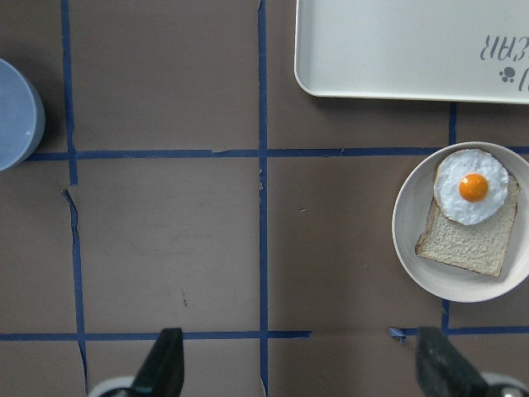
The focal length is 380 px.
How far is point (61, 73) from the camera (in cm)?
47.1
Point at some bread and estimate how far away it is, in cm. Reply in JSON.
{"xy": [474, 247], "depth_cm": 47.7}
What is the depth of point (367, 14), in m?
0.468
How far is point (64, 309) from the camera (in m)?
0.498
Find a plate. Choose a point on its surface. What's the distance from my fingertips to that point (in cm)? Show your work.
Where the fingertips would meet: at (296, 337), depth: about 16.0 cm
Plate: at (447, 281), depth: about 48.7 cm
Ahead = object depth - fingertip depth = 48.7 - 16.0 = 32.7 cm
Right of the fingertips: about 21.7 cm
Down from the fingertips: about 4.6 cm
Distance = sqrt(ahead^2 + right^2 + down^2) = sqrt(32.7^2 + 21.7^2 + 4.6^2) = 39.5 cm
